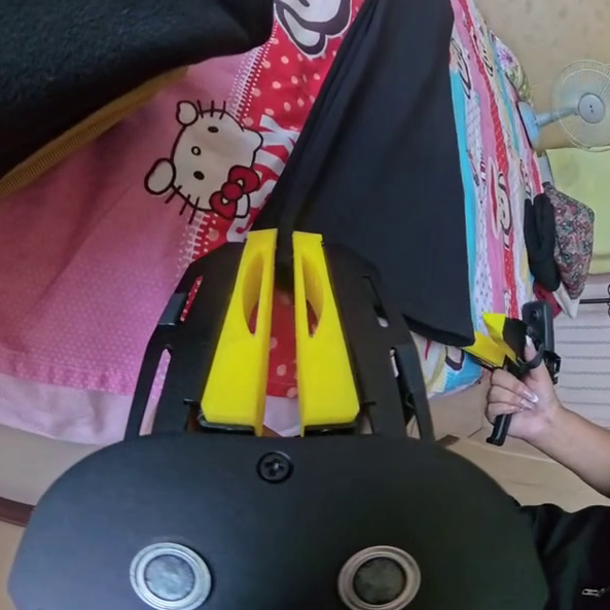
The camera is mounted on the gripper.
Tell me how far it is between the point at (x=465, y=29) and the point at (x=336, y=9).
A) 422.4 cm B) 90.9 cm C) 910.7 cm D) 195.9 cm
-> B) 90.9 cm
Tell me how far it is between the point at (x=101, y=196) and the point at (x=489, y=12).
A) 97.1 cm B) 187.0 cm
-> B) 187.0 cm
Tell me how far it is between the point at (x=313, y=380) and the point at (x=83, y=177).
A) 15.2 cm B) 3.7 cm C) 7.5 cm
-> A) 15.2 cm
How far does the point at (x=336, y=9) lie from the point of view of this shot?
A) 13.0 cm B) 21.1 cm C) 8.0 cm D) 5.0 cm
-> B) 21.1 cm
